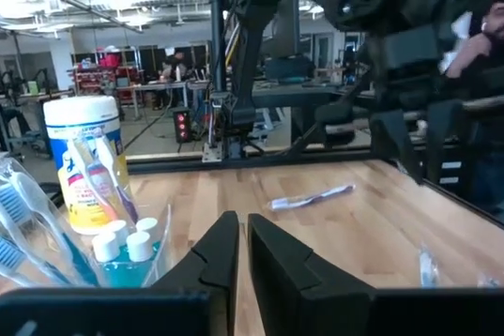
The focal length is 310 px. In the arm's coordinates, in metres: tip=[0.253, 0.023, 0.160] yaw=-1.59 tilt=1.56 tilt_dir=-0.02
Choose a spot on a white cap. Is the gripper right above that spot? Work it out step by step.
White cap: pixel (138, 239)
Spot straight below the gripper: below the picture
Offset right in the picture ≈ -0.092 m
Offset up in the picture ≈ 0.160 m
Picture right, in the arm's axes = (cos(yaw), sin(yaw)) = (cos(-1.59), sin(-1.59)) = (-0.019, -1.000)
Picture up, in the arm's axes = (-sin(yaw), cos(yaw)) = (1.000, -0.019)
Move = offset right × picture right + offset up × picture up = -0.092 × (-0.019, -1.000) + 0.160 × (1.000, -0.019) = (0.162, 0.089) m
Target = tip + move = (0.253, 0.023) + (0.162, 0.089) = (0.415, 0.112) m
Length of the move = √(0.162² + 0.089²) = 0.185 m
Lined up (within 0.02 m)? 0.185 ≥ 0.02, so no
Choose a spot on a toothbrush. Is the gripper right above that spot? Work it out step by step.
Toothbrush: pixel (27, 188)
Spot straight below the gripper: below the picture
Offset right in the picture ≈ -0.143 m
Offset up in the picture ≈ 0.097 m
Picture right, in the arm's axes = (cos(yaw), sin(yaw)) = (cos(-1.59), sin(-1.59)) = (-0.019, -1.000)
Picture up, in the arm's axes = (-sin(yaw), cos(yaw)) = (1.000, -0.019)
Move = offset right × picture right + offset up × picture up = -0.143 × (-0.019, -1.000) + 0.097 × (1.000, -0.019) = (0.100, 0.141) m
Target = tip + move = (0.253, 0.023) + (0.100, 0.141) = (0.353, 0.164) m
Length of the move = √(0.100² + 0.141²) = 0.173 m
Lined up (within 0.02 m)? 0.173 ≥ 0.02, so no
